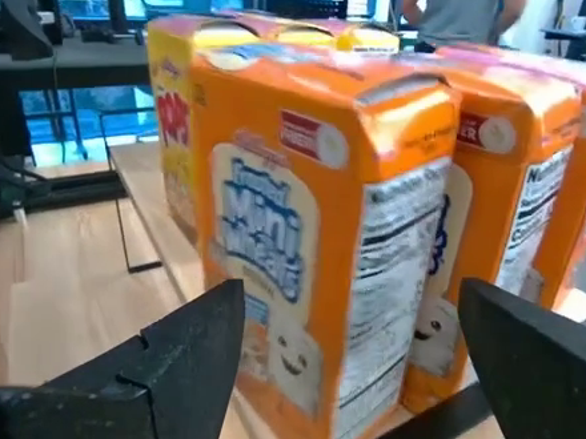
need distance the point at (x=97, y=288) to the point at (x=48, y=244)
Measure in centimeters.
12.5 centimeters.

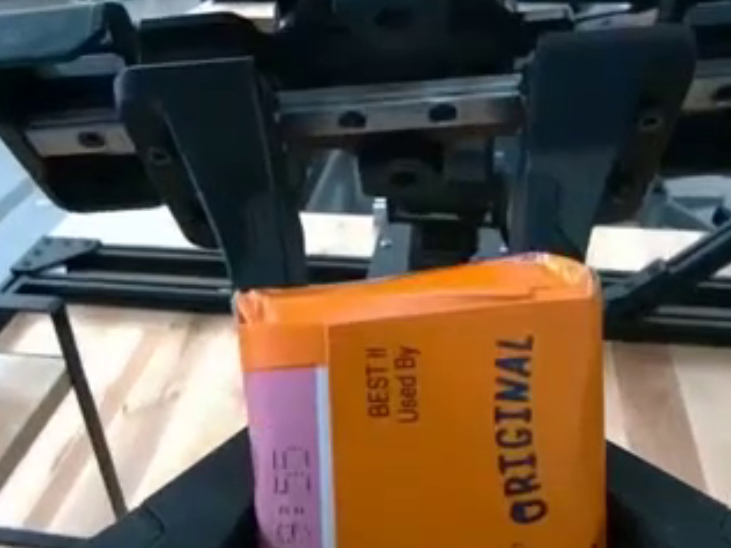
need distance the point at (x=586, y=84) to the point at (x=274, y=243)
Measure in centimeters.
6.4 centimeters.

